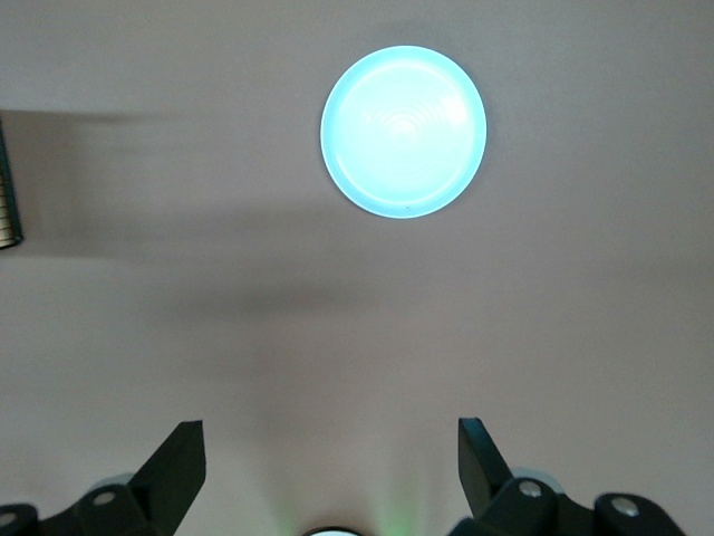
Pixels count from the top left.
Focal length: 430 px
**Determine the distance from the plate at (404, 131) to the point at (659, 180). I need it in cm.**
30.7

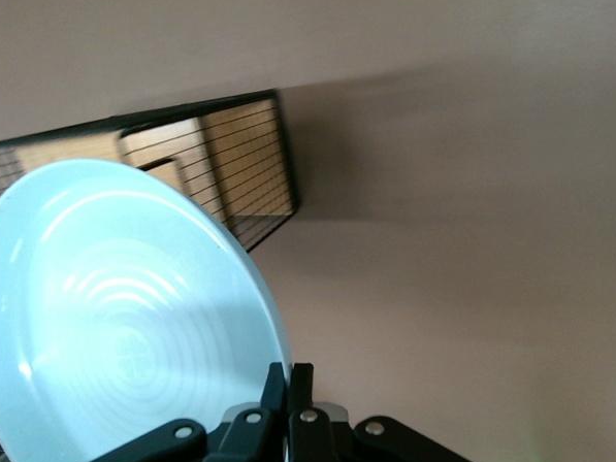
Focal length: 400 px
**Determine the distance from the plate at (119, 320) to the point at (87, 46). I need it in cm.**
56.3

